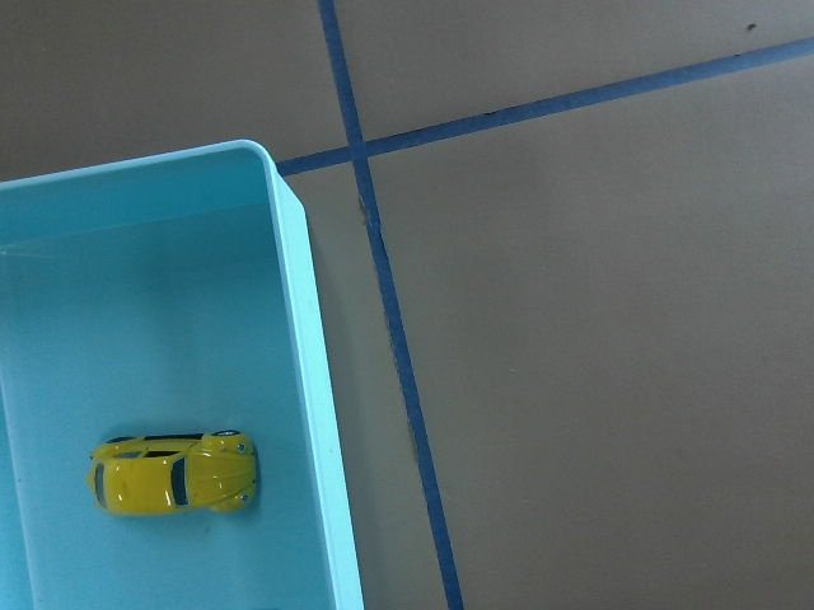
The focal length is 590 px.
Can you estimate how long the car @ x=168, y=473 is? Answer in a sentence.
The length of the car @ x=168, y=473 is about 10.3 centimeters.
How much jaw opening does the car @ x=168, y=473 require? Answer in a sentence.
To grasp the car @ x=168, y=473, the gripper must open about 4.7 centimeters.
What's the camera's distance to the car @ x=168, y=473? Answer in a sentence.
The depth of the car @ x=168, y=473 is 34.9 centimeters.
